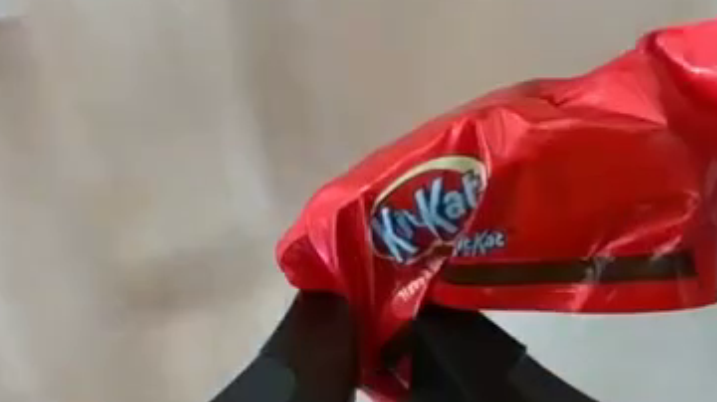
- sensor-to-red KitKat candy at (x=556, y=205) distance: 8.2 cm
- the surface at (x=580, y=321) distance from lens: 15.2 cm
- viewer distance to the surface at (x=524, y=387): 6.7 cm
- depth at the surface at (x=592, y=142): 8.0 cm
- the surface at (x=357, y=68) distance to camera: 12.5 cm
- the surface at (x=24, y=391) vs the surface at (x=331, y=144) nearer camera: the surface at (x=331, y=144)
